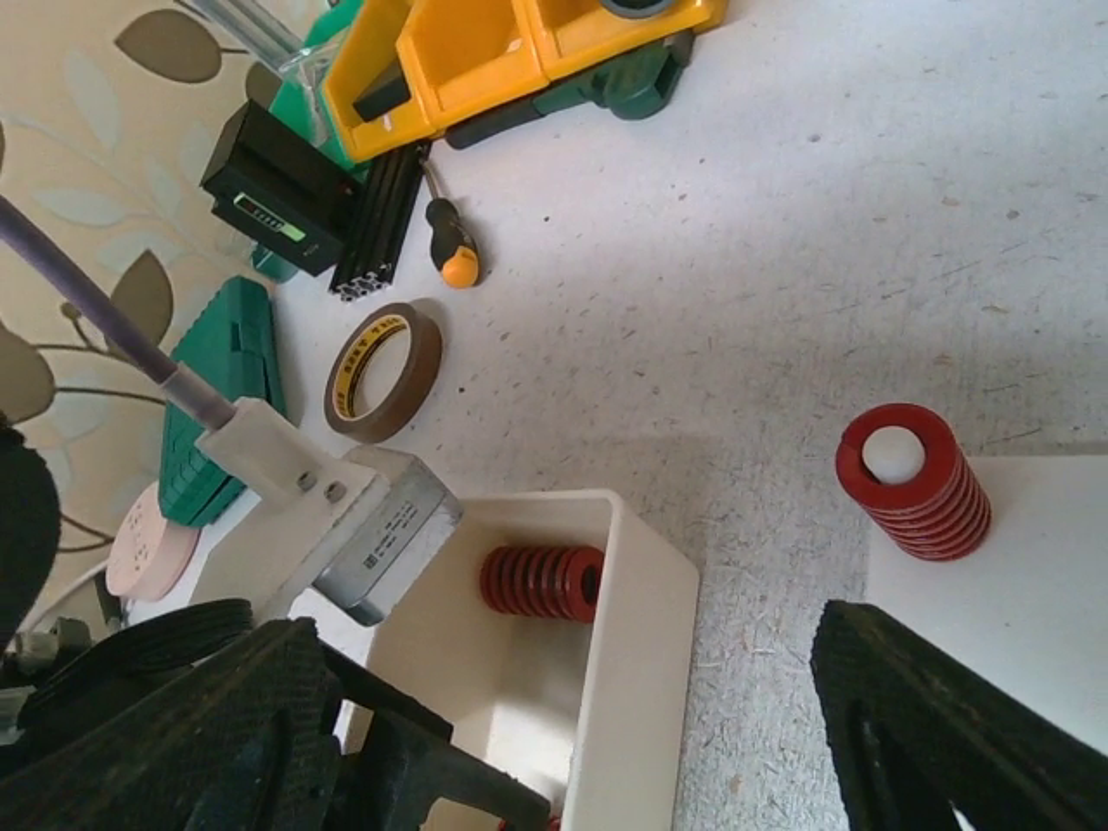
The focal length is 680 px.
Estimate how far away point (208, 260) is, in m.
0.695
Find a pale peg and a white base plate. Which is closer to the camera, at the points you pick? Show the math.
Pale peg: pixel (894, 454), depth: about 17.1 cm
White base plate: pixel (1039, 606), depth: about 19.5 cm
Depths: 17.1 < 19.5
Closer to the camera: pale peg
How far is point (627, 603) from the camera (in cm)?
21.3
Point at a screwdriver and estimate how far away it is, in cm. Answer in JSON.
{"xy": [450, 243], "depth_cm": 43.8}
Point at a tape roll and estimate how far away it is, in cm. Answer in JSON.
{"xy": [383, 371], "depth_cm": 47.3}
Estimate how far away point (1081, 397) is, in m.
0.209
